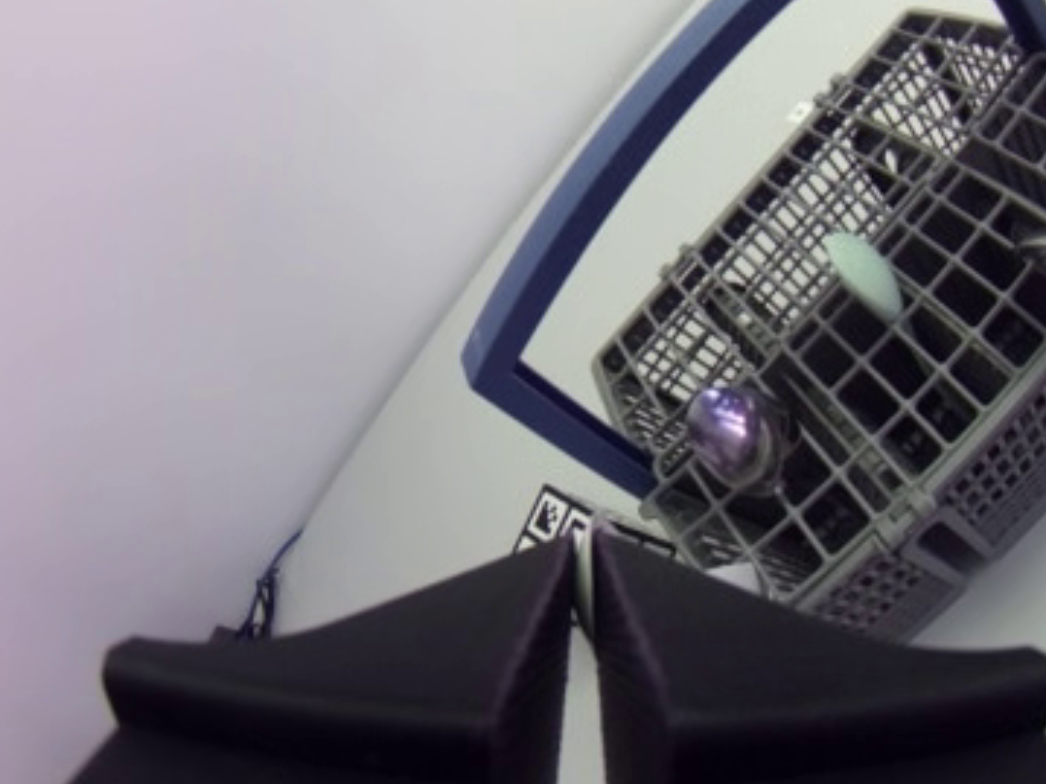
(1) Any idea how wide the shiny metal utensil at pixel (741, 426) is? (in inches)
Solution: 1.3 in.
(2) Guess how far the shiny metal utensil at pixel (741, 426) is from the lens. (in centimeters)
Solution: 18.5 cm.
